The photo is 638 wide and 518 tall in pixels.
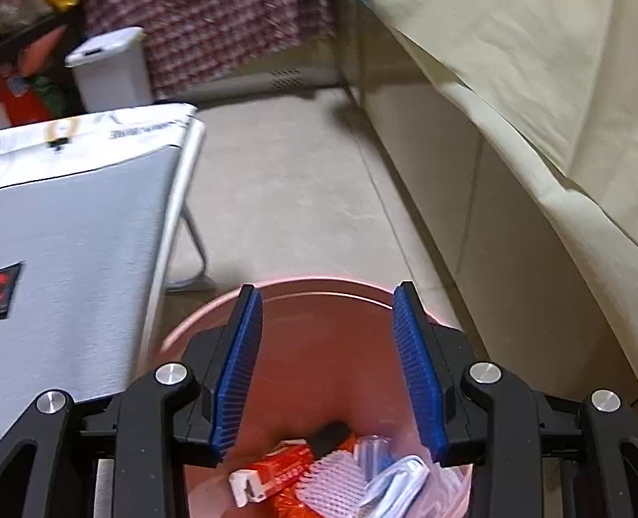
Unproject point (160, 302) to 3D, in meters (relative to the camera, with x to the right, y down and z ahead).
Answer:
(-0.125, 0.037, 0.311)

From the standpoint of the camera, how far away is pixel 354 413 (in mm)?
448

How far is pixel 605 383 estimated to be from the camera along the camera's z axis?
238mm

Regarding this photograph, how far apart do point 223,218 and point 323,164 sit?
284mm

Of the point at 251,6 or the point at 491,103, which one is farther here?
the point at 251,6

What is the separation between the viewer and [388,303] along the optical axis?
1.114 feet

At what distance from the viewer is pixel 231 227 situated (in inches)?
33.72

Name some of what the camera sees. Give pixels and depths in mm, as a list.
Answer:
- pink bin (327, 301): 358 mm
- white lidded bin (111, 68): 941 mm

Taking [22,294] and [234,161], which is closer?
[22,294]

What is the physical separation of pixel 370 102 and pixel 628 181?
0.839m

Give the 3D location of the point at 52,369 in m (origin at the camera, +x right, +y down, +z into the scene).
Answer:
(-0.188, 0.087, 0.245)

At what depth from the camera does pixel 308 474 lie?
39.2 cm

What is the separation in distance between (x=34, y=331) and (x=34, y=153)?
13.92 inches

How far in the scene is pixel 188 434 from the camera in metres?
0.068

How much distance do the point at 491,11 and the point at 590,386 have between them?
28.0 centimetres

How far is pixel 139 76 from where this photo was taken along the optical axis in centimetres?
105.5

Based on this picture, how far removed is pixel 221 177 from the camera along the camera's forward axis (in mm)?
994

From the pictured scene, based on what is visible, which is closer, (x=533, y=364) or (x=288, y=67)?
(x=533, y=364)
